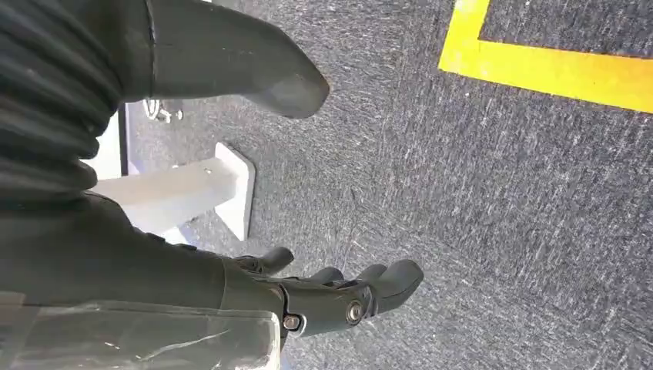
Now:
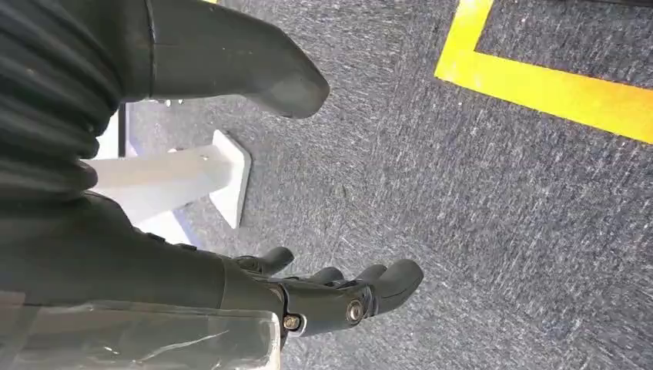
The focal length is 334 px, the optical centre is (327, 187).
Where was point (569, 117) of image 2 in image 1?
[584, 98]
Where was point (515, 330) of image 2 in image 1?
[544, 324]
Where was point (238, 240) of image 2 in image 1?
[247, 252]
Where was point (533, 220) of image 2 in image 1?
[554, 207]
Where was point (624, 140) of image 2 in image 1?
[646, 117]
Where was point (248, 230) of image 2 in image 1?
[256, 241]
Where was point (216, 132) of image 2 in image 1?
[218, 144]
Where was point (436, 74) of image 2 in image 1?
[440, 66]
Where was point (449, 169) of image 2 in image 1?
[460, 163]
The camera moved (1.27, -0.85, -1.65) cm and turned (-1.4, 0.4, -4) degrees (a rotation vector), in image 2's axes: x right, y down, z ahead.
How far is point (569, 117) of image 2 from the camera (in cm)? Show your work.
In image 1: (584, 98)
Lens distortion: small
Corrected for the turn = (584, 98) rotated by (1.4, -0.4, 4) degrees = (588, 108)
Disparity in x = 588 - 569 = 19 px
Pixels from centre = 588 - 327 = 261 px
Depth = (focal length * move right - pixels from centre * move ahead) / disparity = (334 * 1.27 - 261 * (-1.65)) / 19 = (424.18 - (-430.65)) / 19 = 854.83 / 19 = 45.0 cm
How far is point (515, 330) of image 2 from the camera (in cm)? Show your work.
In image 1: (544, 324)
Lens distortion: small
Corrected for the turn = (544, 324) rotated by (1.4, -0.4, 4) degrees = (529, 328)
Disparity in x = 529 - 515 = 14 px
Pixels from centre = 529 - 327 = 202 px
Depth = (focal length * move right - pixels from centre * move ahead) / disparity = (334 * 1.27 - 202 * (-1.65)) / 14 = (424.18 - (-333.3)) / 14 = 757.48 / 14 = 54.1 cm
